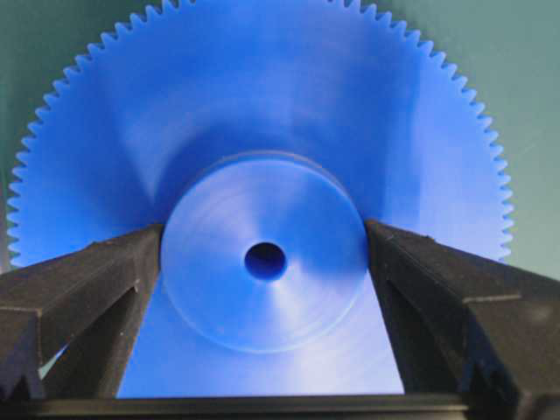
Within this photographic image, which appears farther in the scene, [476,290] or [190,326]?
[190,326]

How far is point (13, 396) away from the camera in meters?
0.087

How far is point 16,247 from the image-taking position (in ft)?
0.546

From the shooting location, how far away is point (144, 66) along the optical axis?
0.500ft

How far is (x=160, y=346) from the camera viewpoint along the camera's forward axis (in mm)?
172

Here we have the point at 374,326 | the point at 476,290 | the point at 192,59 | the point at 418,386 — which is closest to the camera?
the point at 476,290

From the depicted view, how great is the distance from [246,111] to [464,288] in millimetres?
81

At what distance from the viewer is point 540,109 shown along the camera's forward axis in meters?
0.175

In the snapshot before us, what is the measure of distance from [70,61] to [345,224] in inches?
3.68

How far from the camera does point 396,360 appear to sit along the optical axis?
131mm

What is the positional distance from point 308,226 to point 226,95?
4.3 centimetres

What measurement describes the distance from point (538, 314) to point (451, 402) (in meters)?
0.021

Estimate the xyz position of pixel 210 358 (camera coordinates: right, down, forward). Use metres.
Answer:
(-0.019, 0.048, 0.174)

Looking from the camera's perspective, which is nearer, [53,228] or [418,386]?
[418,386]

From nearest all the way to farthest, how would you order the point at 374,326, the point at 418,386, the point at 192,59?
the point at 418,386, the point at 192,59, the point at 374,326

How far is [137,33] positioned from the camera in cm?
15.0

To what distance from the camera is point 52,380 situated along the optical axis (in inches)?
4.90

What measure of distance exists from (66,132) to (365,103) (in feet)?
0.277

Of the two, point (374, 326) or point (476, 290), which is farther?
point (374, 326)

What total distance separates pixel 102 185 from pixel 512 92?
0.128m

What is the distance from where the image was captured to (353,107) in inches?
6.23

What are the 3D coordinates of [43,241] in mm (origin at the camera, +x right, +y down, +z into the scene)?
(-68, 10, 166)

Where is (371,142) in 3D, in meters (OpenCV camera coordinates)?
(0.029, -0.019, 0.161)
